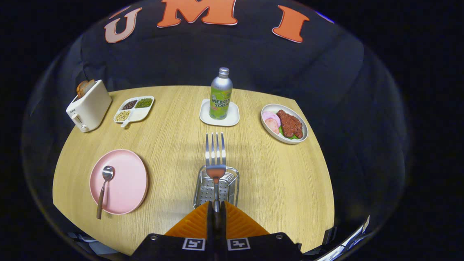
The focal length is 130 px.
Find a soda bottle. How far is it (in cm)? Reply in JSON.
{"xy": [221, 96], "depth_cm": 34.9}
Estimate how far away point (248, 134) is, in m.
0.423
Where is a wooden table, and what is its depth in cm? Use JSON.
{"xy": [279, 188], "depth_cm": 32.0}
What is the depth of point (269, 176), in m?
0.340
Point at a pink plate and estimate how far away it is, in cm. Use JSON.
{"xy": [128, 184], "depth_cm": 28.7}
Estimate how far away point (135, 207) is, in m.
0.243
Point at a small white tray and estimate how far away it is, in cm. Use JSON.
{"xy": [234, 116], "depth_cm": 46.2}
